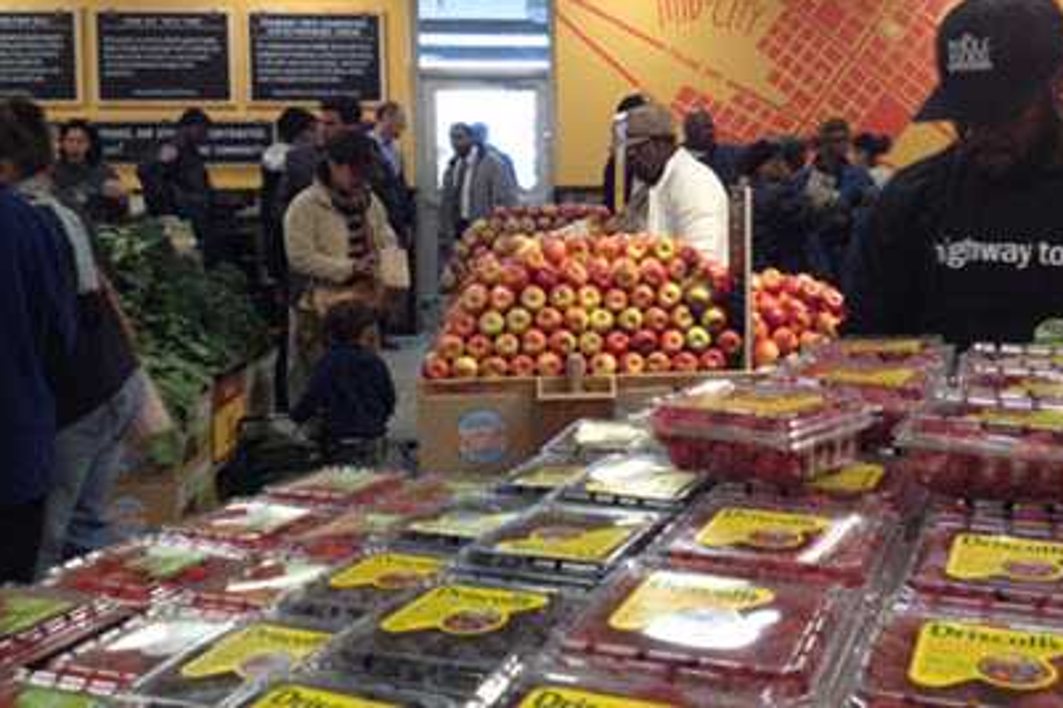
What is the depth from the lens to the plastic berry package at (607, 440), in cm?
182.3
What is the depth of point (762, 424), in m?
1.52
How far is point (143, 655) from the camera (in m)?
1.20
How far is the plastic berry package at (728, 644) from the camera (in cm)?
104.5
